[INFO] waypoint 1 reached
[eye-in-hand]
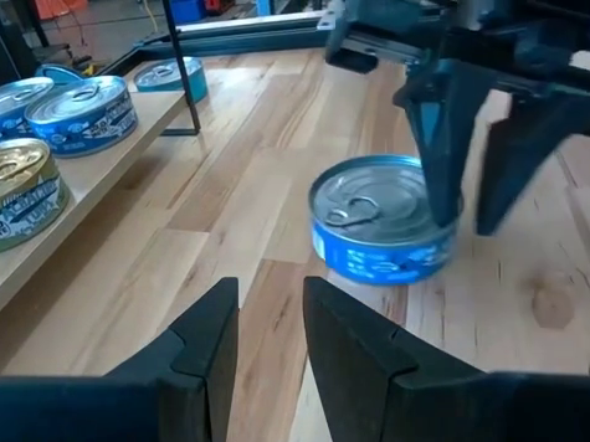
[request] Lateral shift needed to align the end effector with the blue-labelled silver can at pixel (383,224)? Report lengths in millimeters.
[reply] From here, 67 mm right.
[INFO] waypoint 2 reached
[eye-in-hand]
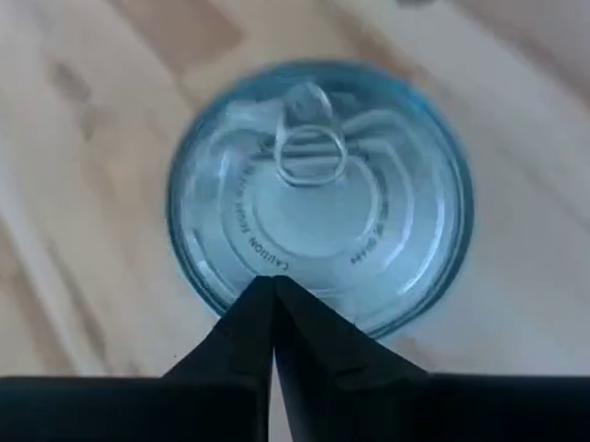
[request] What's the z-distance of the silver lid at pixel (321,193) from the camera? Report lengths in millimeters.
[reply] It's 127 mm away.
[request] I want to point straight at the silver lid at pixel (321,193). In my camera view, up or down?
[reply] Up from the camera's view.
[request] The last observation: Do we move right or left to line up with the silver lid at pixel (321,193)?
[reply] Should be right.
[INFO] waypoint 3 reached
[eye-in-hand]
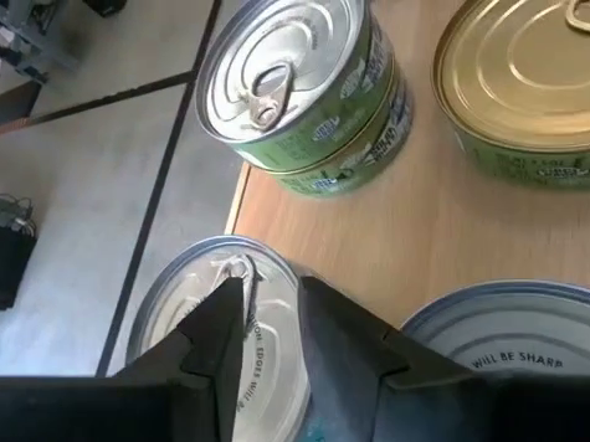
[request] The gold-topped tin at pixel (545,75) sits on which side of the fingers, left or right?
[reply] Right, no doubt.
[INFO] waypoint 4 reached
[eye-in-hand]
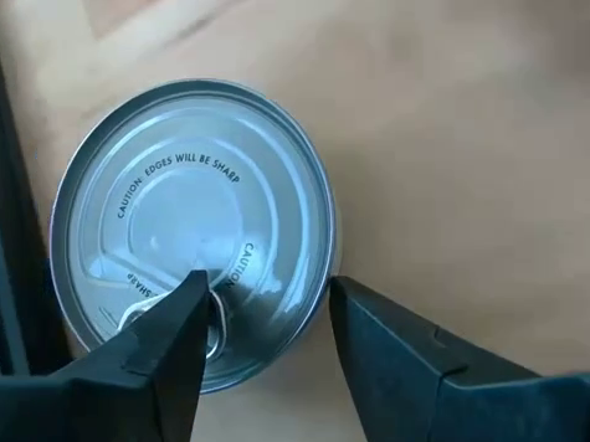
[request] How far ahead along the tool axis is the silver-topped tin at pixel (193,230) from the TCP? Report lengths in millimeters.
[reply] 10 mm along the approach axis.
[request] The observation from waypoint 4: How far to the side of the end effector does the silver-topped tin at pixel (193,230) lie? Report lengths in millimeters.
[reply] For the silver-topped tin at pixel (193,230): 23 mm left.
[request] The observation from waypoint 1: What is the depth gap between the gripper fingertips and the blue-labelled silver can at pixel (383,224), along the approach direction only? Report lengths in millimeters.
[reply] 107 mm along the approach axis.
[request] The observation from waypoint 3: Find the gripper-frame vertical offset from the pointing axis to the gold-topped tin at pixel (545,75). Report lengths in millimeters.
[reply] Estimate: 58 mm up.
